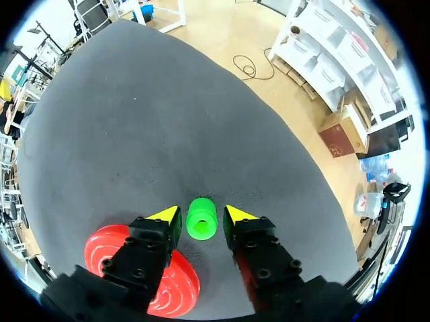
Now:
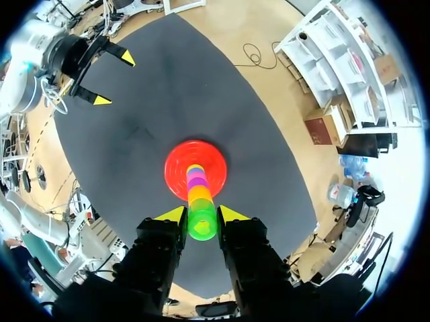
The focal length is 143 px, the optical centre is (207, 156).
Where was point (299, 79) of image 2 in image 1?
[303, 84]
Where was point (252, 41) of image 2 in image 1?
[242, 52]
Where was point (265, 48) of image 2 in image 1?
[258, 57]
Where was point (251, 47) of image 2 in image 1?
[242, 59]
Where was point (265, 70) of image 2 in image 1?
[262, 81]
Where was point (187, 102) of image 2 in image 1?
[101, 143]
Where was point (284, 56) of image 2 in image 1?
[280, 61]
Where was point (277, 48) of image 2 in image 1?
[271, 54]
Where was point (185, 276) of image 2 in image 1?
out of view
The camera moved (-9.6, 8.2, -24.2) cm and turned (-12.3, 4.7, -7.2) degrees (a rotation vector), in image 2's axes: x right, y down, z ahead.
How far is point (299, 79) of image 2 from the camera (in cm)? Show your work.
In image 1: (303, 84)
Lens distortion: too large to triangulate
Depth by eye ≈ 112.4 cm
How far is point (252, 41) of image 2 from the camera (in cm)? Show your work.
In image 1: (242, 52)
Lens distortion: too large to triangulate
Depth by eye ≈ 107.8 cm
